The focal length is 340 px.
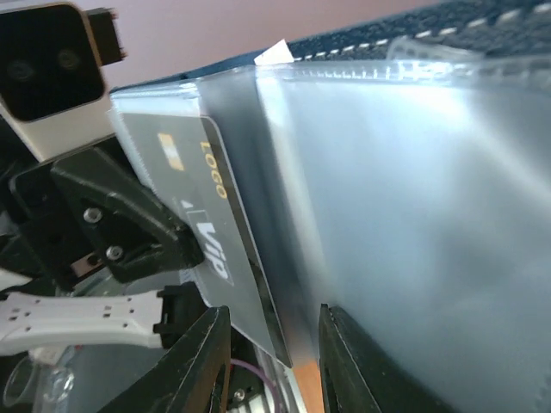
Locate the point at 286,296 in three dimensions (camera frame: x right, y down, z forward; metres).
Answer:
(0.004, 0.027, 0.099)

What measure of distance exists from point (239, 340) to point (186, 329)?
122 mm

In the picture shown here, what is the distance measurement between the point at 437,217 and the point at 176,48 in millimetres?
563

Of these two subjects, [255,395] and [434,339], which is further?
[255,395]

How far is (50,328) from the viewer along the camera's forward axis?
1.328 feet

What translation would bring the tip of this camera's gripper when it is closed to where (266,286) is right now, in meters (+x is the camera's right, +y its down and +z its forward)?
(-0.003, -0.010, 0.002)

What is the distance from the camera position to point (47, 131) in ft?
0.514

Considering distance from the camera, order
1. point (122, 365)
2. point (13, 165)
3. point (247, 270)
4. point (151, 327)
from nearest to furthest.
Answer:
point (247, 270)
point (13, 165)
point (151, 327)
point (122, 365)

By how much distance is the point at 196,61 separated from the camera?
0.554 metres

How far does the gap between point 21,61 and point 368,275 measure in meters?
0.155

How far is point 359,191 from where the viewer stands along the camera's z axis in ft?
0.231

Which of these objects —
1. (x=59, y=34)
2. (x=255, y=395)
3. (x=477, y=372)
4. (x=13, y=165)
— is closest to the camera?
(x=477, y=372)

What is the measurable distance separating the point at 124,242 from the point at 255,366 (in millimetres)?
403

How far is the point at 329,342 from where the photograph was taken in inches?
3.14

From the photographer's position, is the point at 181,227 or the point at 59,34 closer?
the point at 181,227

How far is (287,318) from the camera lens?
0.102 meters

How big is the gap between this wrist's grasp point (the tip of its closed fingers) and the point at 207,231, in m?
0.035

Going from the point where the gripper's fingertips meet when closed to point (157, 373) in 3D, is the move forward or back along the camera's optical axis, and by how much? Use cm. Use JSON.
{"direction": "back", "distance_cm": 3.7}

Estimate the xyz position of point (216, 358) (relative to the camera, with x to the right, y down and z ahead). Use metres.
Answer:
(-0.013, 0.035, 0.077)

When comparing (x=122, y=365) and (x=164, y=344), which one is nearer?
(x=164, y=344)

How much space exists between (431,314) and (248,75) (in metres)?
0.063

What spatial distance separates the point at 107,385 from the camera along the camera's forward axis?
0.654 m

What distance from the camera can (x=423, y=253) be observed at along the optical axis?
0.065 m

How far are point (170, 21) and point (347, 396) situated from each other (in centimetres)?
56.5

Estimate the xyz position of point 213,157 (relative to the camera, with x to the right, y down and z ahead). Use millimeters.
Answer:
(-14, -11, 81)

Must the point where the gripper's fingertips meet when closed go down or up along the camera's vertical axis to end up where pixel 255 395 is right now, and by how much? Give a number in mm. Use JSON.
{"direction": "down", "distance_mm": 235}

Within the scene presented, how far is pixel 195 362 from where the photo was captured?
0.063 m
